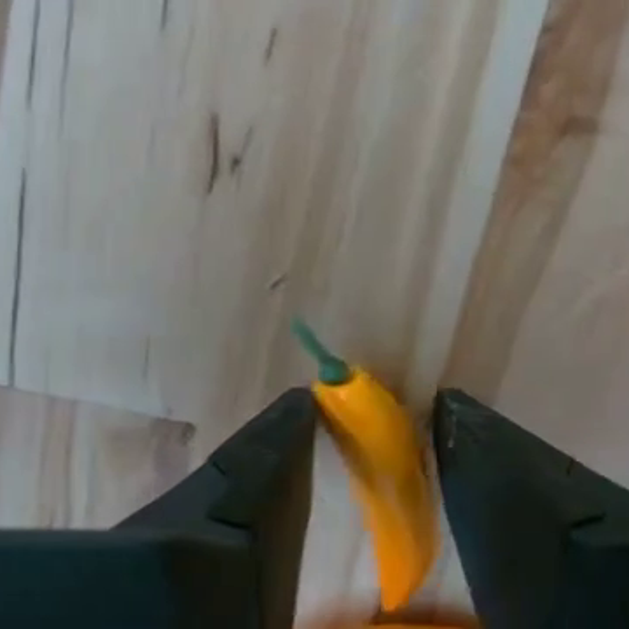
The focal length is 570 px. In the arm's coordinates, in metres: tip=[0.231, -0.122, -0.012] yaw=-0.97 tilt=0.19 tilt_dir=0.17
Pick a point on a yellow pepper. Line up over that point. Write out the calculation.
Yellow pepper: pixel (369, 425)
Spot straight below the gripper: (380, 418)
Error right in the picture ≈ -0.003 m
Error up in the picture ≈ 0.001 m
Picture right, in the arm's axes = (cos(yaw), sin(yaw)) = (cos(-0.97), sin(-0.97)) = (0.565, -0.825)
Picture up, in the arm's axes = (-sin(yaw), cos(yaw)) = (0.825, 0.565)
Move = error right × picture right + error up × picture up = -0.003 × (0.565, -0.825) + 0.001 × (0.825, 0.565) = (-0.001, 0.003) m
New position = tip + move = (0.231, -0.122) + (-0.001, 0.003) = (0.230, -0.119) m
Length of the move = √((-0.001)² + 0.003²) = 0.003 m
Lined up already (within 0.02 m)? 0.003 < 0.02, so yes
